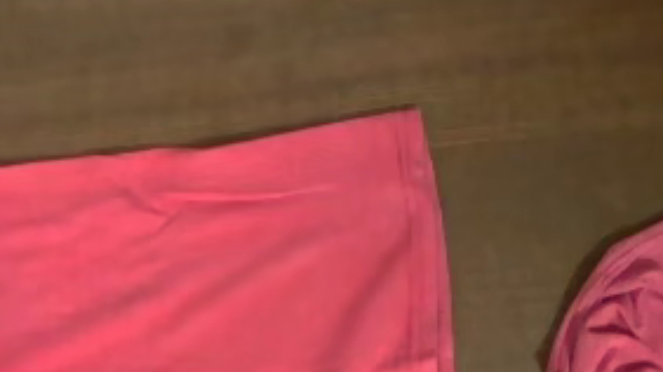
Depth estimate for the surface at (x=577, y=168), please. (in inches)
The depth is 17 inches.

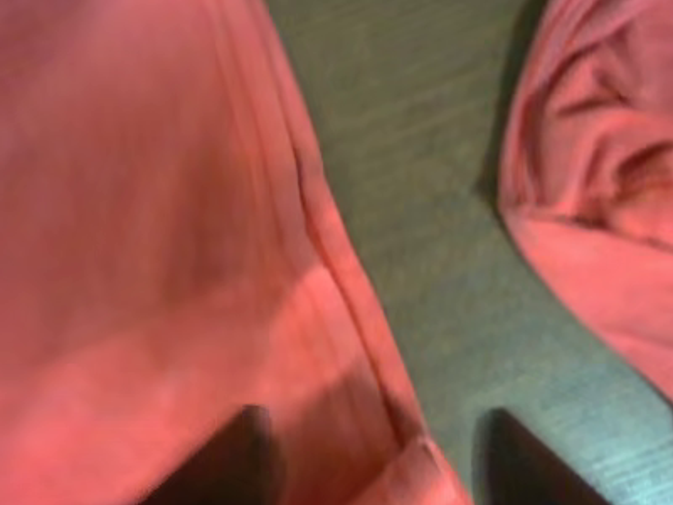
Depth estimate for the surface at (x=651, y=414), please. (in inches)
The depth is 6 inches.

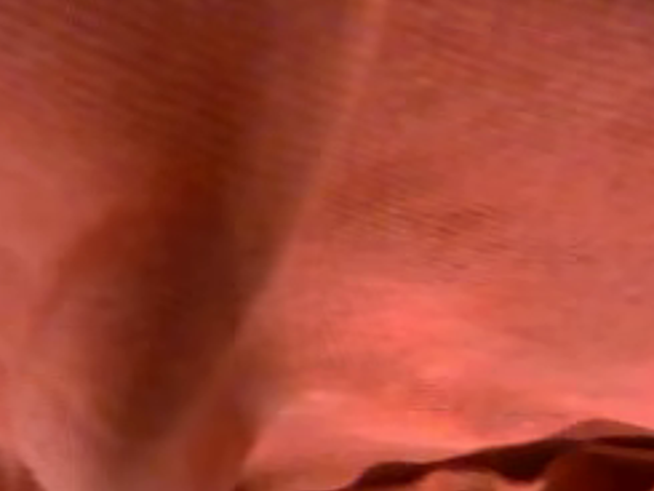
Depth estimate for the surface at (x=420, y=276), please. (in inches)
The depth is 3 inches.

